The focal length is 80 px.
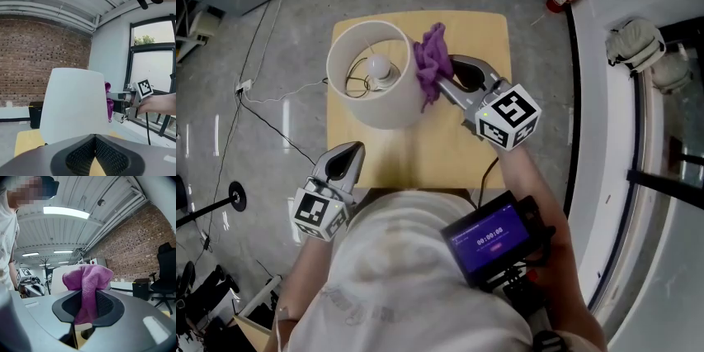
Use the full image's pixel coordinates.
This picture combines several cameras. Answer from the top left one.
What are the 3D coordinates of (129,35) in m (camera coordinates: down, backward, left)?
(-1.205, -1.453, -0.905)

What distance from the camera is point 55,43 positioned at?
5.699ft

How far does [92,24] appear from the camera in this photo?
1.698 m

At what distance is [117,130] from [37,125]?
5.354 feet

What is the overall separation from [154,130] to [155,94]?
2.069ft

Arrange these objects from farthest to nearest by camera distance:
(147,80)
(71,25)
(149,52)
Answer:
(71,25), (149,52), (147,80)

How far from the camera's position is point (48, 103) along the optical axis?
0.170 meters

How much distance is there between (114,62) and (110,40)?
60.5 centimetres

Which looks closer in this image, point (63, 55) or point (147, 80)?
point (147, 80)

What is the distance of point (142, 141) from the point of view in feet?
2.865

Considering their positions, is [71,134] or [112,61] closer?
[71,134]

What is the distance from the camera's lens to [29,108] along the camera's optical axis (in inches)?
49.97

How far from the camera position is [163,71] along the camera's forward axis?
955 mm

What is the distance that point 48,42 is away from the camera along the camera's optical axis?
5.409ft

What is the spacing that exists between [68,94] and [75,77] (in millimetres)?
36

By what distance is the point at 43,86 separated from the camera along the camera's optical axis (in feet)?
5.734

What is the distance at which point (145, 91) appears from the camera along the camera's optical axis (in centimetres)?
23.5

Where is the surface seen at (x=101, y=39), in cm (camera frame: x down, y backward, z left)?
(-128.7, -188.7, -34.7)

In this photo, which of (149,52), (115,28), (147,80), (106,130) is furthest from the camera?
(115,28)

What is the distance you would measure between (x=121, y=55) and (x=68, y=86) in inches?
61.53

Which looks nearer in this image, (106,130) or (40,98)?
(106,130)

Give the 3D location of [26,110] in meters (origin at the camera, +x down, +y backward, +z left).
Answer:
(0.491, -1.556, 1.466)

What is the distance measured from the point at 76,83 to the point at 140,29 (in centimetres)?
205.8
